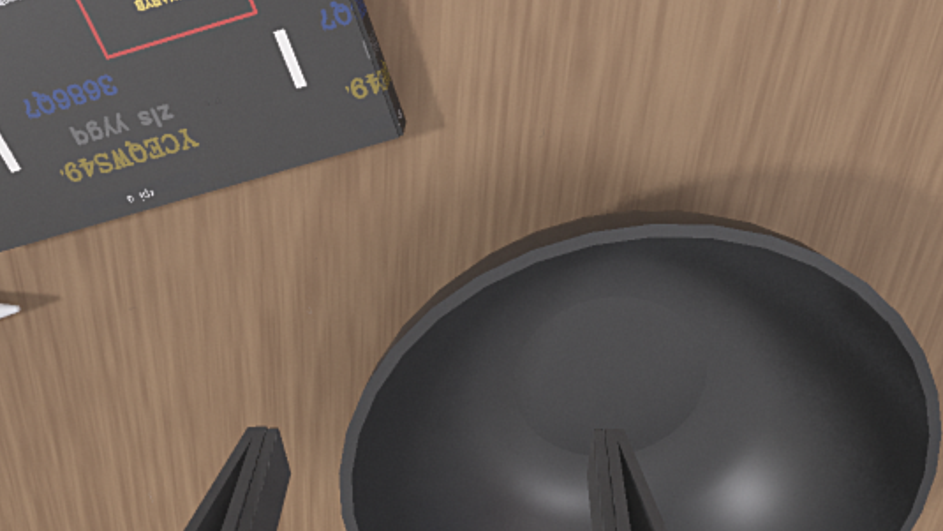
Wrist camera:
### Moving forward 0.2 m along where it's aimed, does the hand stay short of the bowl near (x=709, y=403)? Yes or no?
No.

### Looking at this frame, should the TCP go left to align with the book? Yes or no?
Yes.

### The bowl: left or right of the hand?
right

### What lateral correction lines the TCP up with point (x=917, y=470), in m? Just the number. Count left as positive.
-0.115

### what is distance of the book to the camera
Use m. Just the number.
0.173

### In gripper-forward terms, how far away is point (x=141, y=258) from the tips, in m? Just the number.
0.087

